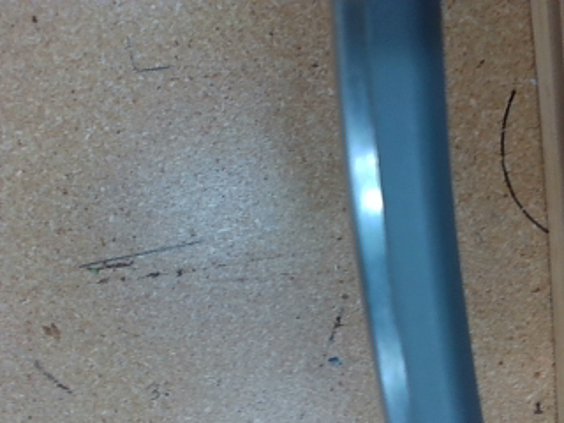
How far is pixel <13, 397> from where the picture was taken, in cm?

27.6

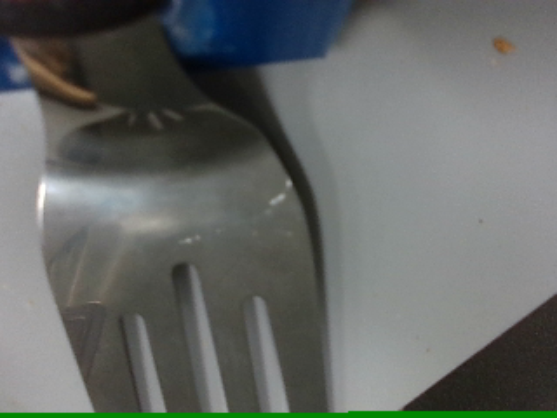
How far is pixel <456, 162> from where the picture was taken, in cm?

8.9

